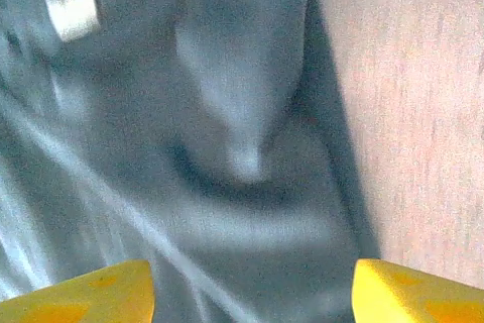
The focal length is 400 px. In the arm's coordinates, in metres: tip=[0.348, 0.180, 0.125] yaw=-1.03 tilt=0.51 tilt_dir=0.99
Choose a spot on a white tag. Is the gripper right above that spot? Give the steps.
White tag: at (71, 2)
Where the gripper would land: (297, 209)
Gap right in the picture ≈ -0.107 m
Gap up in the picture ≈ 0.099 m
Picture right, in the arm's axes = (cos(yaw), sin(yaw)) = (cos(-1.03), sin(-1.03)) = (0.515, -0.857)
Picture up, in the arm's axes = (-sin(yaw), cos(yaw)) = (0.857, 0.515)
Move = gap right × picture right + gap up × picture up = -0.107 × (0.515, -0.857) + 0.099 × (0.857, 0.515) = (0.030, 0.143) m
New position = tip + move = (0.348, 0.180) + (0.030, 0.143) = (0.378, 0.323) m
Distance to move = √(0.030² + 0.143²) = 0.146 m
Lined up (within 0.02 m)? 0.146 ≥ 0.02, so no
